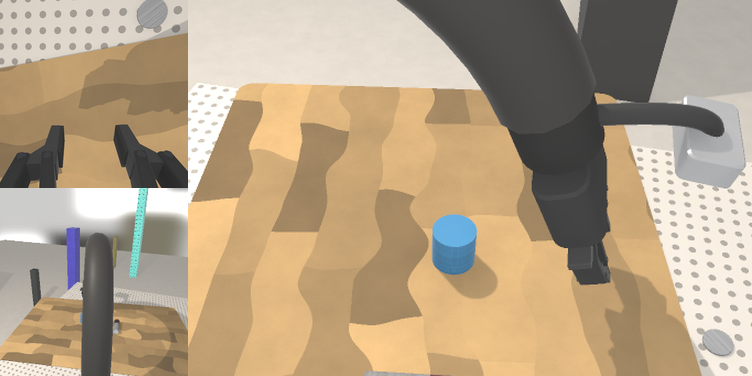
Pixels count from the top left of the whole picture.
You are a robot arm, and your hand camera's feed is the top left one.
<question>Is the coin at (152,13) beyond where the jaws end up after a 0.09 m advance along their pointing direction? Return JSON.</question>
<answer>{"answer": false}</answer>
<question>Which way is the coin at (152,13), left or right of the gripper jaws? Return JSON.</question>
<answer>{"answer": "right"}</answer>
